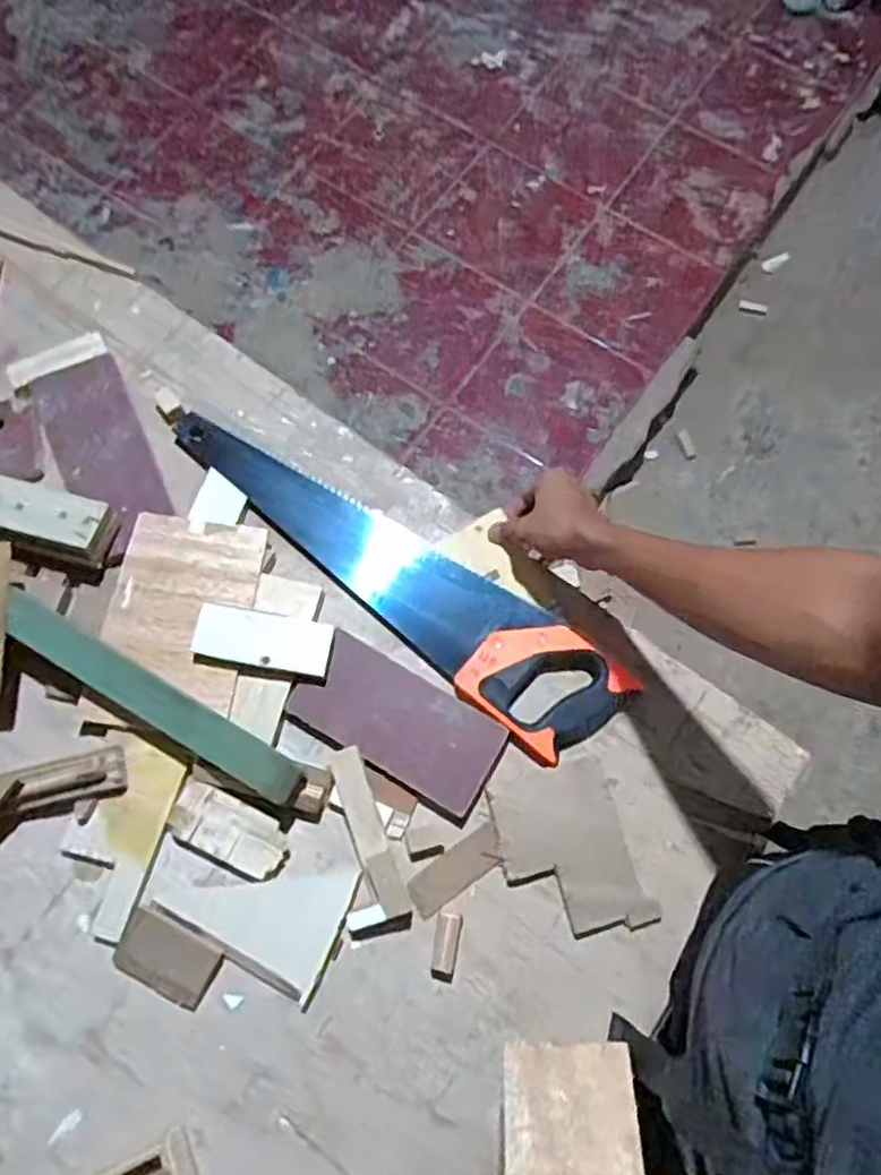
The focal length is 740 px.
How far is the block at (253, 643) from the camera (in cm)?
68.6
